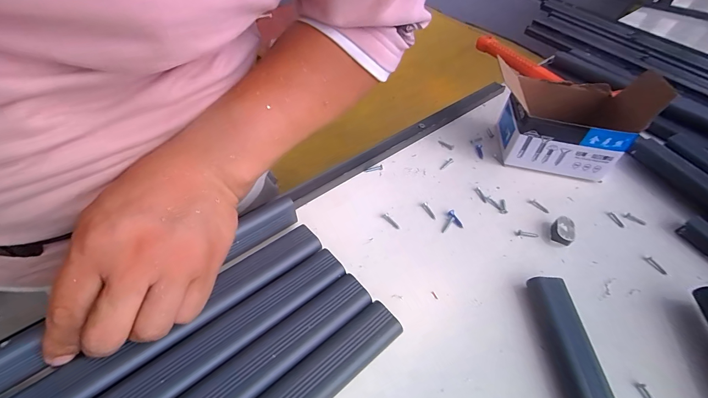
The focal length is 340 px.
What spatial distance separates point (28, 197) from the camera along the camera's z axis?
20.0 centimetres

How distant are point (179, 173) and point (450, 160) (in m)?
0.267

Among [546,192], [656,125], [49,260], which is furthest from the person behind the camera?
[656,125]

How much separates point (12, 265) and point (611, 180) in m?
0.567

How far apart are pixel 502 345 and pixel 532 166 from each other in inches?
8.20

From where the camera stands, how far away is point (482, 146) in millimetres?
389

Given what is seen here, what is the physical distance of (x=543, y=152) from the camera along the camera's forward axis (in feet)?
1.149

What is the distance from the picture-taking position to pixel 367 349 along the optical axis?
0.222m

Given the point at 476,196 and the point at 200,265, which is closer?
the point at 200,265

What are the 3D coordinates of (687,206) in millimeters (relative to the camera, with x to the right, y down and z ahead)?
(340, 8, 344)

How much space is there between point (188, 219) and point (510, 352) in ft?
0.765

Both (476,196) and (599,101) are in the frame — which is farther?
(599,101)

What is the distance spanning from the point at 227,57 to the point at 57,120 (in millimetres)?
123

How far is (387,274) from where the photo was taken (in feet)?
0.898

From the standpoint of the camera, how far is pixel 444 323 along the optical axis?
25.2 cm

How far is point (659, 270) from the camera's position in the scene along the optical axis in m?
0.294

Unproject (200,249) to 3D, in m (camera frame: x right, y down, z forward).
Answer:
(-0.094, 0.031, 0.208)

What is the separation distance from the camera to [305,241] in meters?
0.275

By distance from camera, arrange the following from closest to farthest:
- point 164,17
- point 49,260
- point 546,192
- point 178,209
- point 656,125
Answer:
point 164,17, point 178,209, point 49,260, point 546,192, point 656,125

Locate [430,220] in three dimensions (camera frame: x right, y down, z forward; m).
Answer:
(0.072, 0.020, 0.316)

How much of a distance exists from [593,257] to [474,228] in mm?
105

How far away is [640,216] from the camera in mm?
337

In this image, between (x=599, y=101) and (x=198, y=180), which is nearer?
(x=198, y=180)
